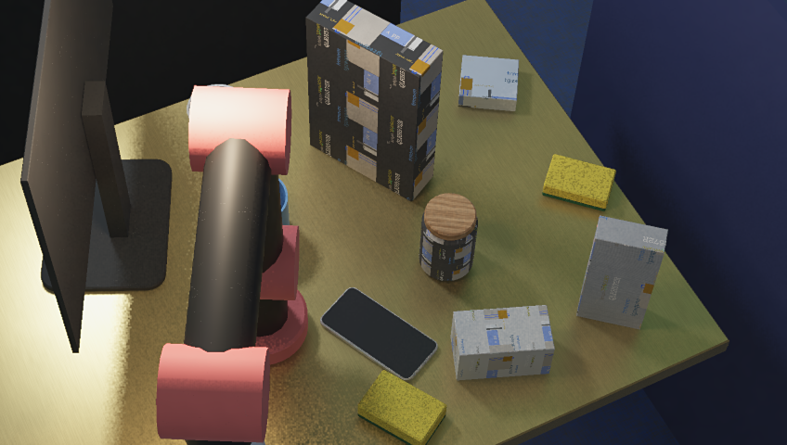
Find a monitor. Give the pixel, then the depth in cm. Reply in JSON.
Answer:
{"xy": [81, 158], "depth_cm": 183.8}

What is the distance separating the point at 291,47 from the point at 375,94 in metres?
0.753

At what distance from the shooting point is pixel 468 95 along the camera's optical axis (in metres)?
2.197

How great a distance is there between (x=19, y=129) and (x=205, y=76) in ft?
1.113

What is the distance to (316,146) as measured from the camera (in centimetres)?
216.1

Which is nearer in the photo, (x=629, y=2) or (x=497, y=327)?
(x=497, y=327)

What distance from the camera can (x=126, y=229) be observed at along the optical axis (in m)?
2.044

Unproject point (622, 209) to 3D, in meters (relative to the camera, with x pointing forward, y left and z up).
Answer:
(2.119, -0.327, 0.018)

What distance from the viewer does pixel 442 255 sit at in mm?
1986

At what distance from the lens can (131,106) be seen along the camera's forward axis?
2617mm

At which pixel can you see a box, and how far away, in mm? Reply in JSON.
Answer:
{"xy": [501, 342], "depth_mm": 1912}

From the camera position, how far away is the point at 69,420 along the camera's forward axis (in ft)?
6.257

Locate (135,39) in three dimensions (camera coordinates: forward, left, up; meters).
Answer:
(2.491, 0.432, 0.308)

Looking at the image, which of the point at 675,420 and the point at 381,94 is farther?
the point at 675,420

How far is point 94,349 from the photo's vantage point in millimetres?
1968

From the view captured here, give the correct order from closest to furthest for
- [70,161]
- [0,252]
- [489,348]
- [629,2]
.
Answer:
[70,161] < [489,348] < [0,252] < [629,2]

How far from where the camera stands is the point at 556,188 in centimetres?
210.7

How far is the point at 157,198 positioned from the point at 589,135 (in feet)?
3.132

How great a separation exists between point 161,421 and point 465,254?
0.655 metres
